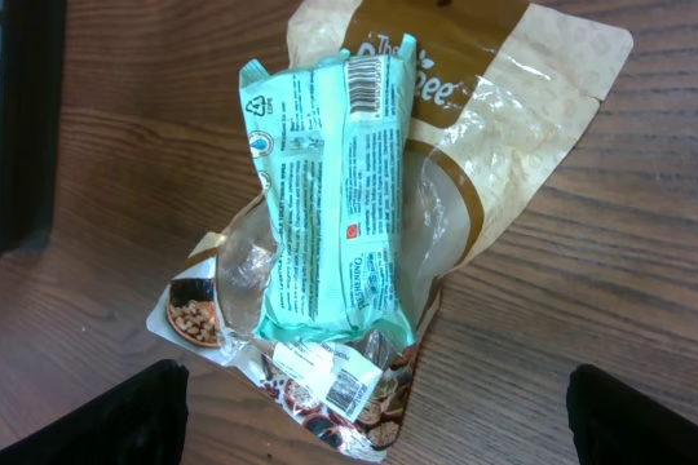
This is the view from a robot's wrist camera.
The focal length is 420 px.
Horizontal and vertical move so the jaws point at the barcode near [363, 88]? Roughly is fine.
left 0.01 m, up 0.05 m
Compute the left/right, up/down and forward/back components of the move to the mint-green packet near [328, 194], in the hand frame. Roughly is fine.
left 0.02 m, up 0.02 m, forward 0.08 m
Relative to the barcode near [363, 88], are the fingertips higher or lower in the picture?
lower
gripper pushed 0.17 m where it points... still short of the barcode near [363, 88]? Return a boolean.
false
